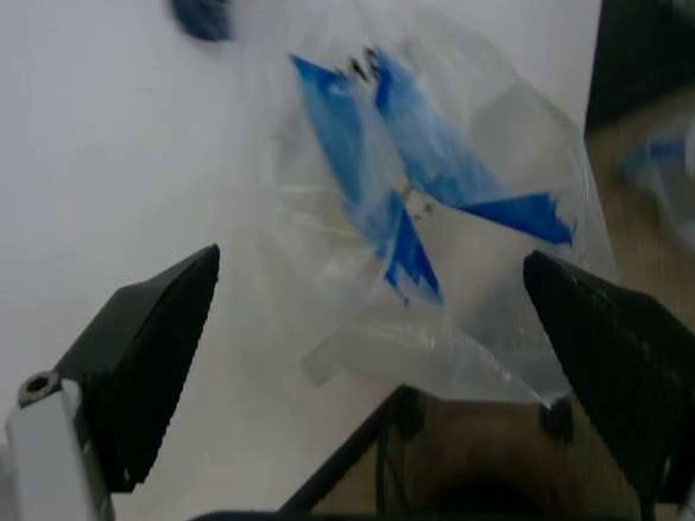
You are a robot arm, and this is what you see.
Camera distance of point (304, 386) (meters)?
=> 0.506 m
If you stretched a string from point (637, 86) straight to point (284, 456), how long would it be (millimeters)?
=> 1028 mm
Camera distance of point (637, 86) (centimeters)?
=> 94.2 cm
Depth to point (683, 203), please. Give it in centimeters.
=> 74.3 cm
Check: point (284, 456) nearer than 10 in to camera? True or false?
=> False
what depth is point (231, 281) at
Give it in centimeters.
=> 38.8 cm
